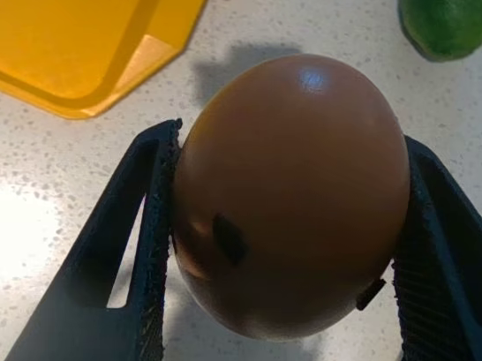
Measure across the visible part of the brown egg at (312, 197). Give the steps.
Physical size ≈ 4.2 cm
Endpoints: (174, 197), (408, 197)
Size in pixels = 408 − 174 = 234 px
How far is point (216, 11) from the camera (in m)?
0.39
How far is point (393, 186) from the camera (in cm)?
9.8
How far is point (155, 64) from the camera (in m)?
0.36
